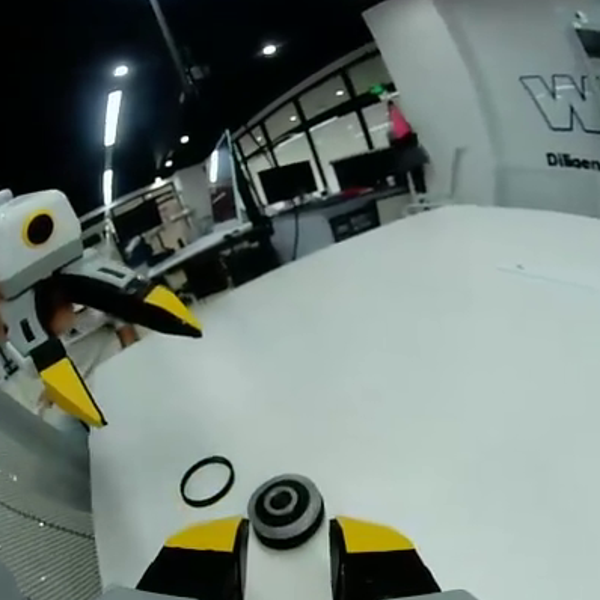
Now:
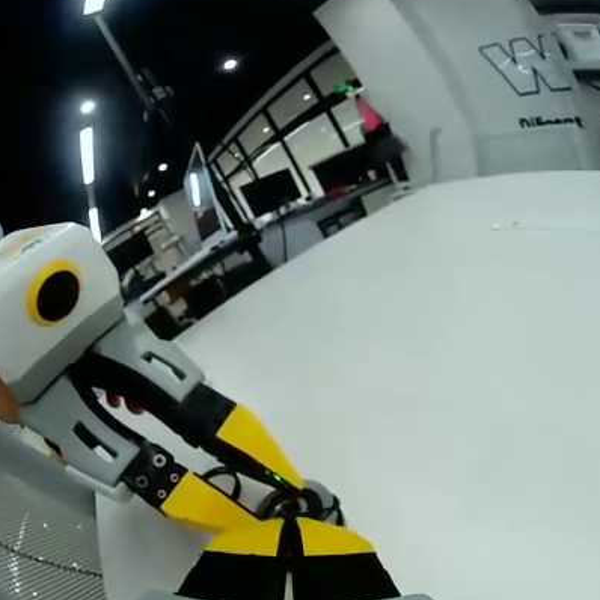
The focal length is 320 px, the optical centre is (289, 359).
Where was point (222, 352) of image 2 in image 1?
[222, 338]
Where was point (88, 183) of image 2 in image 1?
[108, 144]
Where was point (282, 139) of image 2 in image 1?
[308, 130]
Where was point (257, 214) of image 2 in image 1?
[270, 201]
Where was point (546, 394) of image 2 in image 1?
[511, 435]
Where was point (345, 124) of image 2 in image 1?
[373, 125]
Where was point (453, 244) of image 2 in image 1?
[456, 274]
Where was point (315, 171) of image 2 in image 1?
[335, 167]
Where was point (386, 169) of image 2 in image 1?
[406, 178]
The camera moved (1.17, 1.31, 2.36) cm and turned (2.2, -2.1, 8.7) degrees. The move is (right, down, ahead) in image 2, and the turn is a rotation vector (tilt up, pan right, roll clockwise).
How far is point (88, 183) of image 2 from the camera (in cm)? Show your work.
Same point in image 1: (108, 144)
Lens distortion: too large to triangulate
Estimated depth ≈ 252.2 cm
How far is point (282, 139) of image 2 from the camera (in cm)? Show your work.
Same point in image 1: (308, 130)
Lens distortion: too large to triangulate
Estimated depth ≈ 312.8 cm
